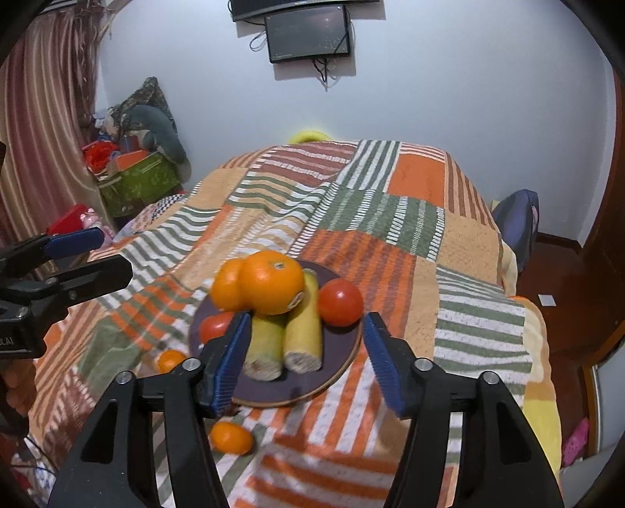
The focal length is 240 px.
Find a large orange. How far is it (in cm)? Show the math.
Position in the image: (270, 277)
Endpoints: (267, 250), (275, 314)
Span in pixels = √((275 - 267)² + (314 - 250)²) = 64 px
Actual span ≈ 5.9 cm
Depth = focal length × actual span / span in pixels = 240 × 5.9 / 64 = 22.1 cm
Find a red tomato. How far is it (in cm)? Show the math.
Position in the image: (341, 306)
Endpoints: (340, 278), (340, 326)
Span in pixels = 326 - 278 = 48 px
Actual span ≈ 4.6 cm
Depth = focal length × actual span / span in pixels = 240 × 4.6 / 48 = 23.0 cm
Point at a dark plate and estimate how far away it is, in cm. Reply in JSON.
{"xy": [291, 387], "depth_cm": 19.1}
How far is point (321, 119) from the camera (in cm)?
108.0
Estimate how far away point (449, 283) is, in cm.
27.6
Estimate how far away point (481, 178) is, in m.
1.014
